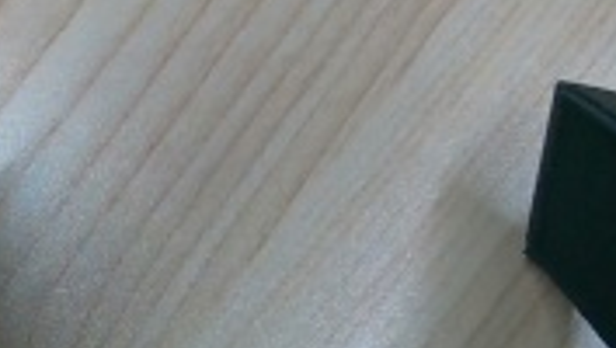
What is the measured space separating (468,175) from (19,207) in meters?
0.064

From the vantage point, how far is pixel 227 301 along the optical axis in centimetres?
10.1

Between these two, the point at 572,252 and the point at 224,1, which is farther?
the point at 224,1

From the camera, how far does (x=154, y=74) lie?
0.112m

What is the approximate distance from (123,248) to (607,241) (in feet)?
0.191

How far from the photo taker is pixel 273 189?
108 mm

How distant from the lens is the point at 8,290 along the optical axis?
0.097 m

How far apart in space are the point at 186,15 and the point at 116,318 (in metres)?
0.048

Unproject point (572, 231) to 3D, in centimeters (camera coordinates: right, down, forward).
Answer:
(2.9, 0.6, 9.2)

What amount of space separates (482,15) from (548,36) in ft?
0.035

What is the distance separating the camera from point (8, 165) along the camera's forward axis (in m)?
0.103

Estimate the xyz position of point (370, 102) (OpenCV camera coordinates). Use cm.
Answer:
(0.9, -1.1, 11.5)

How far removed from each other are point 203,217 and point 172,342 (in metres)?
0.017

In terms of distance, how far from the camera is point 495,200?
0.112 metres

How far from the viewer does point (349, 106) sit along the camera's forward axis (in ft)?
0.376

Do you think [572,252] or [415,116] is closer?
[572,252]

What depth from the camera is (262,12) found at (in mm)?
119

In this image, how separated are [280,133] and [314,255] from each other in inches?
0.73

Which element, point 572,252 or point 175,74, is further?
point 175,74

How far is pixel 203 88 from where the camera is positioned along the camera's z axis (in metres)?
0.112

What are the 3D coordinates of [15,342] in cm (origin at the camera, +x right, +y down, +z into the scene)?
(-3.8, 2.2, 9.4)
